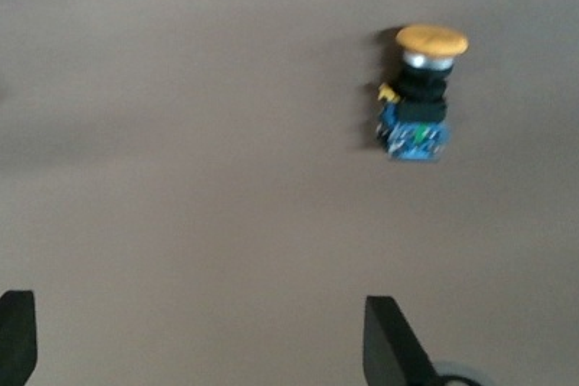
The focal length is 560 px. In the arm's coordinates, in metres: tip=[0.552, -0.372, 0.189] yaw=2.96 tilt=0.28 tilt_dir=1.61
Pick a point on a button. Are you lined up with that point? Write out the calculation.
Button: pixel (433, 41)
Going straight down, the gripper lands at: (197, 103)
Gap right in the image: about 0.132 m
Gap up in the image: about 0.043 m
Image right, in the arm's axes = (cos(yaw), sin(yaw)) = (cos(2.96), sin(2.96)) = (-0.984, 0.181)
Image up, in the arm's axes = (-sin(yaw), cos(yaw)) = (-0.181, -0.984)
Move = gap right * image right + gap up * image up = 0.132 * (-0.984, 0.181) + 0.043 * (-0.181, -0.984) = (-0.138, -0.018) m
New position = tip + move = (0.552, -0.372) + (-0.138, -0.018) = (0.414, -0.390) m
Distance to move = sqrt((-0.138)^2 + (-0.018)^2) = 0.139 m
Lined up (within 0.02 m)? 0.139 >= 0.02, so no
